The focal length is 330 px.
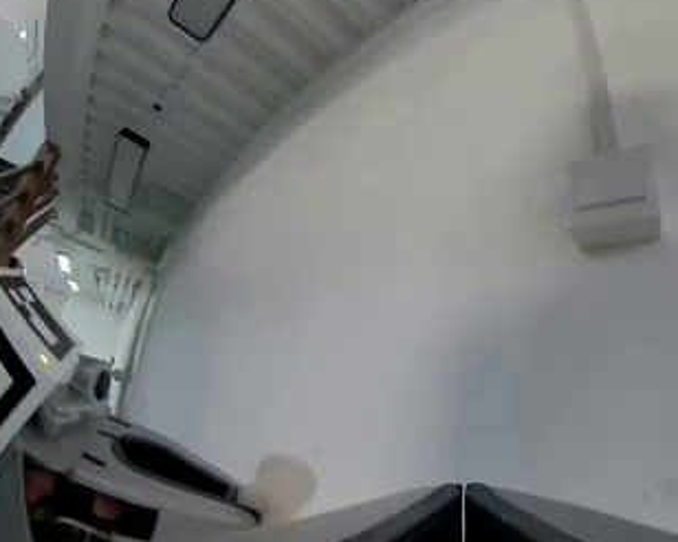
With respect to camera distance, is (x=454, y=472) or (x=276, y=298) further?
(x=276, y=298)

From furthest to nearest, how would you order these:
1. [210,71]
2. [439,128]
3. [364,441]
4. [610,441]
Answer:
[210,71] > [439,128] > [364,441] > [610,441]

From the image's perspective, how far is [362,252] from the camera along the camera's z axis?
0.578 meters

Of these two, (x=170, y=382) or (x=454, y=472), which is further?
(x=170, y=382)

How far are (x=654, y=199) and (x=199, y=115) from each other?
2527 mm

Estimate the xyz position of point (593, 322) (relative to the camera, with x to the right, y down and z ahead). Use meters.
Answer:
(0.219, 0.040, 0.232)

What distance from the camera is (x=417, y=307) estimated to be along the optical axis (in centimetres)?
41.9

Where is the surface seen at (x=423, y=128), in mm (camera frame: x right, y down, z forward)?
(142, -267, 599)

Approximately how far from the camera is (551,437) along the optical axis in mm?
221

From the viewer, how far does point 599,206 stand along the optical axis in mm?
230

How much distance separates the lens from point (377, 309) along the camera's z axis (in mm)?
482

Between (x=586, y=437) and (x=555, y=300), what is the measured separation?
13.4 cm

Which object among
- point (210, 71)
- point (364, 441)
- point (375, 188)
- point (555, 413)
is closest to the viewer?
point (555, 413)

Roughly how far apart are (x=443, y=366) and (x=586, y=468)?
0.617 feet

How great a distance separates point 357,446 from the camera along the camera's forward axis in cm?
40.7

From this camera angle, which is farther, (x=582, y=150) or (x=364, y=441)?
(x=364, y=441)

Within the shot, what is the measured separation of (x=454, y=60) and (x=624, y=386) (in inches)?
28.05

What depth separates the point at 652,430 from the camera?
0.155 m

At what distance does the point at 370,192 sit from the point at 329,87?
0.901 m

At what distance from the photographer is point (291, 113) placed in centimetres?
160.4

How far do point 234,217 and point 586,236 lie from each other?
4.784ft

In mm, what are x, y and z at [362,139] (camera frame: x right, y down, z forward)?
(43, -307, 792)

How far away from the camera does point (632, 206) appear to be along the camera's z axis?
205 millimetres
